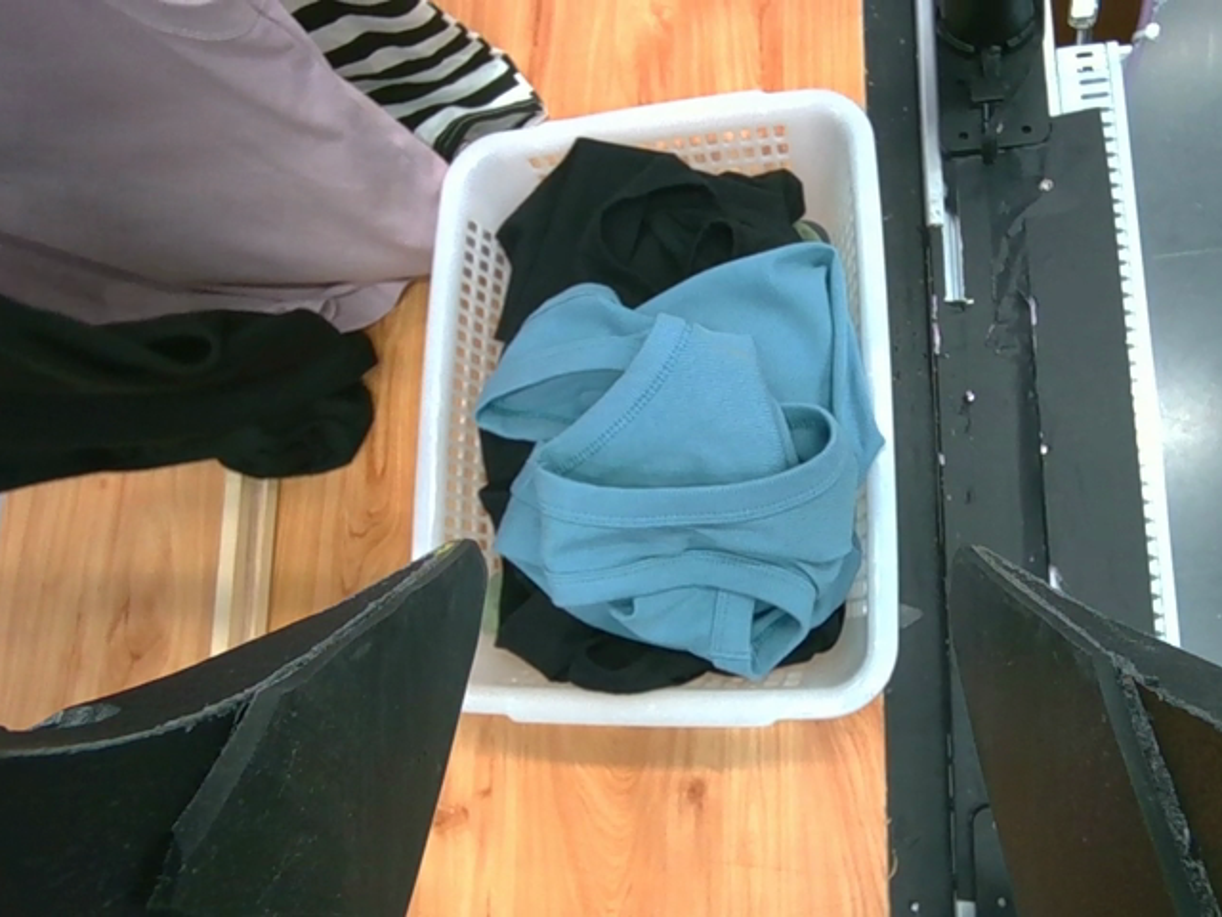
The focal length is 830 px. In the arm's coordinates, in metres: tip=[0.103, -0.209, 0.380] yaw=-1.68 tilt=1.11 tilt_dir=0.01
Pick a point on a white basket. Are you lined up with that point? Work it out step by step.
White basket: pixel (751, 132)
Spot straight below the gripper: (852, 621)
Error right in the picture ≈ -0.051 m
Error up in the picture ≈ 0.284 m
Picture right, in the arm's axes = (cos(yaw), sin(yaw)) = (cos(-1.68), sin(-1.68)) = (-0.109, -0.994)
Picture up, in the arm's axes = (-sin(yaw), cos(yaw)) = (0.994, -0.109)
Move = error right * picture right + error up * picture up = -0.051 * (-0.109, -0.994) + 0.284 * (0.994, -0.109) = (0.288, 0.020) m
New position = tip + move = (0.103, -0.209) + (0.288, 0.020) = (0.391, -0.189) m
Length of the move = sqrt(0.288^2 + 0.020^2) = 0.289 m
Lined up (within 0.02 m)? 0.289 >= 0.02, so no
